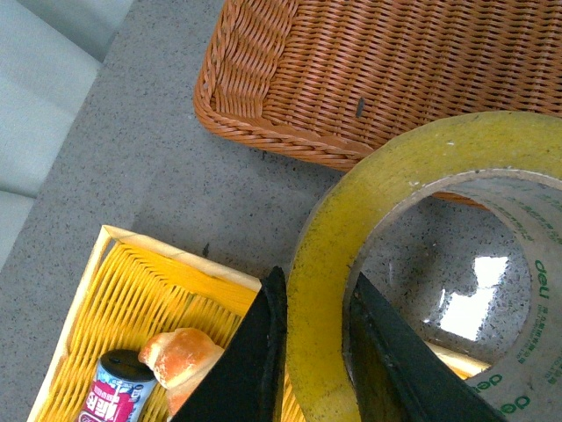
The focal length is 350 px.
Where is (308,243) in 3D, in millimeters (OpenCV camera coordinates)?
(7, 7, 91)

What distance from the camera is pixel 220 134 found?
0.840 feet

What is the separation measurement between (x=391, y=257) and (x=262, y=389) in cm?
22.3

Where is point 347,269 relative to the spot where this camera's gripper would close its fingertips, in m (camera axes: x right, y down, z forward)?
(0.007, -0.005, -0.012)

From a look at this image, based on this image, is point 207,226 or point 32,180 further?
point 32,180

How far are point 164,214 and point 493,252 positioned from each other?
0.902 feet

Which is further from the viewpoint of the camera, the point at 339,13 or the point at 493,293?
the point at 339,13

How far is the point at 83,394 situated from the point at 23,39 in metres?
0.318

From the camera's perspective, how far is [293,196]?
0.300 meters

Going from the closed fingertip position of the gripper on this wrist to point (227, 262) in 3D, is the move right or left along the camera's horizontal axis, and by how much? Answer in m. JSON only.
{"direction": "left", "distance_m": 0.056}

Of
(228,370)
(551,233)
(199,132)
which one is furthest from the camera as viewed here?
(199,132)

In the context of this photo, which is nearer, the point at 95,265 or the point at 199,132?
the point at 95,265

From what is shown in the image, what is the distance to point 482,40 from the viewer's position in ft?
0.876

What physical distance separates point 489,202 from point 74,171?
387 mm

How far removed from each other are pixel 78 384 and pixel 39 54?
0.304 meters

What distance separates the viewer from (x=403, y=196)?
8.9 centimetres

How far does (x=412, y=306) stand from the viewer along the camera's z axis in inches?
10.02

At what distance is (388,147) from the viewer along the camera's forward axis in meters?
0.090

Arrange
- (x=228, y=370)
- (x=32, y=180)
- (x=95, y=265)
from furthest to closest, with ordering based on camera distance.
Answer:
(x=32, y=180)
(x=95, y=265)
(x=228, y=370)

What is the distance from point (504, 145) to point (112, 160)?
360 millimetres

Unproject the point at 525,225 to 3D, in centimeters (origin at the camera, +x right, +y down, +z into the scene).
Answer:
(8.7, 0.3, 12.3)

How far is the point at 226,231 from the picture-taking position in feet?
1.018

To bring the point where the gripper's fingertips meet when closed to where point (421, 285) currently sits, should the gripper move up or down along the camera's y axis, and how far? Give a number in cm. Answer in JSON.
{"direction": "down", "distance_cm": 3.2}

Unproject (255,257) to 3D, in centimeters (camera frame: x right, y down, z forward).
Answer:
(-2.2, 3.5, 29.9)

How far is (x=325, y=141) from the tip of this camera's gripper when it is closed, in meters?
0.161

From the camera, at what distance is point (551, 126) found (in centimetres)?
8.7

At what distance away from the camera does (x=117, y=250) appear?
271mm
